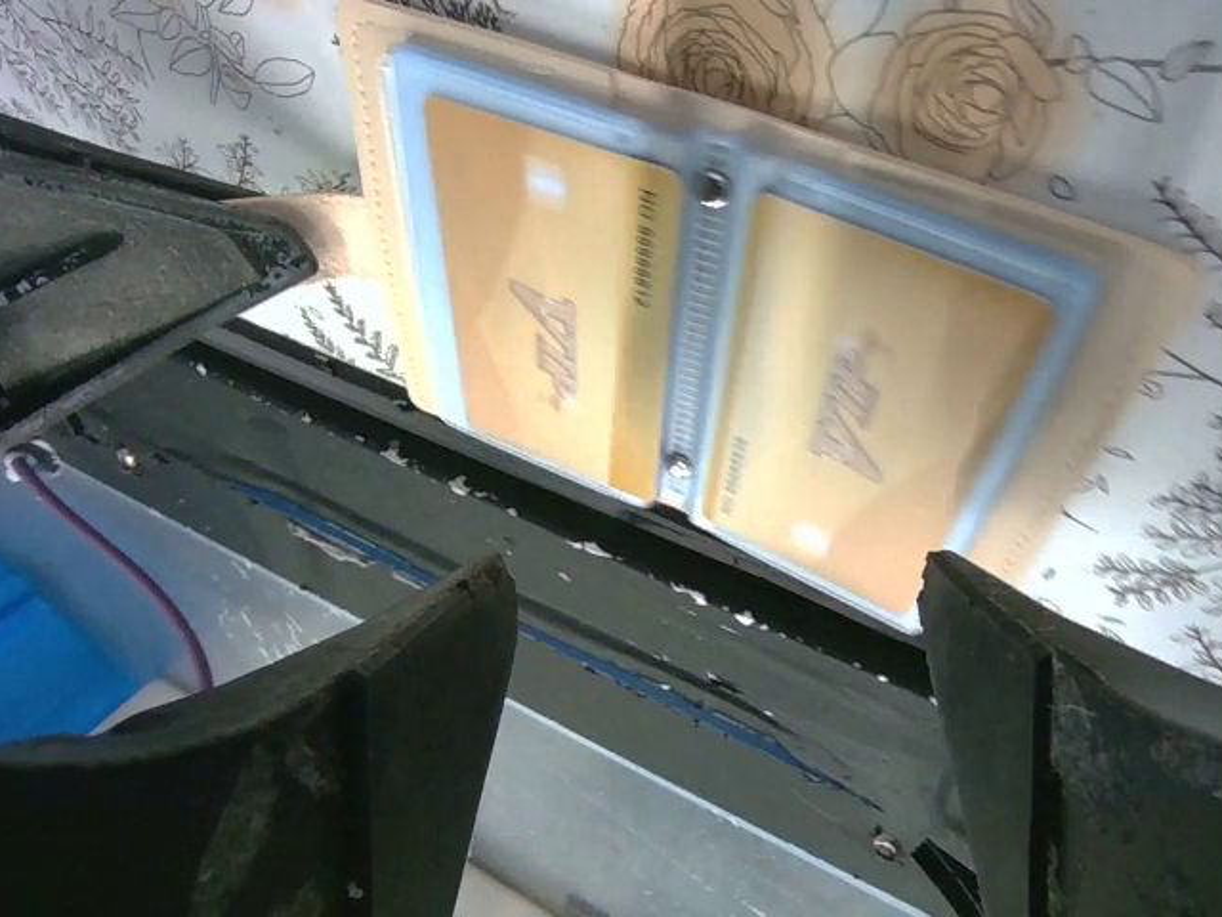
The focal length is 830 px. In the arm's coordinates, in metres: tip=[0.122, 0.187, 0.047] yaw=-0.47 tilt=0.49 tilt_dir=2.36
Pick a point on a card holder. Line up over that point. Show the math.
Card holder: at (757, 323)
Going straight down, the gripper lands at: (798, 449)
Error right in the image ≈ -0.010 m
Error up in the image ≈ 0.027 m
Image right, in the arm's axes = (cos(yaw), sin(yaw)) = (cos(-0.47), sin(-0.47)) = (0.892, -0.453)
Image up, in the arm's axes = (-sin(yaw), cos(yaw)) = (0.453, 0.892)
Move = error right · image right + error up · image up = -0.010 · (0.892, -0.453) + 0.027 · (0.453, 0.892) = (0.003, 0.029) m
Goal = tip + move = (0.122, 0.187) + (0.003, 0.029) = (0.125, 0.216) m
Length of the move = √(0.003² + 0.029²) = 0.029 m
Lined up before moving (within 0.02 m)? 0.029 ≥ 0.02, so no
